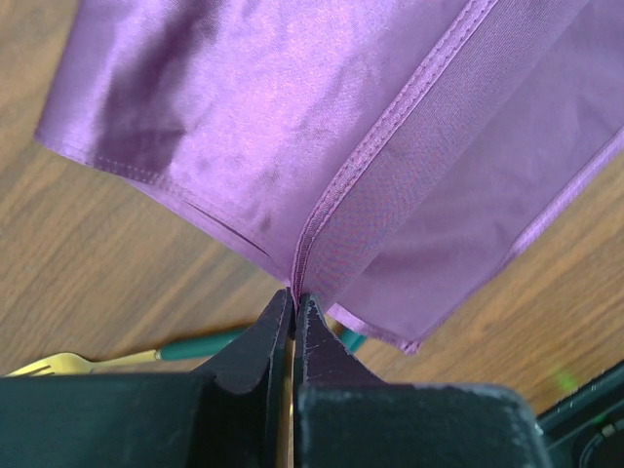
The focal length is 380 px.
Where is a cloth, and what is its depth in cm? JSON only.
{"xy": [369, 205], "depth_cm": 16.5}
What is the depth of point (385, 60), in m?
0.182
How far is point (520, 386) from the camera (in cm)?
24.9
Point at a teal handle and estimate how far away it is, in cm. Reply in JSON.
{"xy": [205, 346], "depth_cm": 22.9}
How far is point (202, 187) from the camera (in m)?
0.198
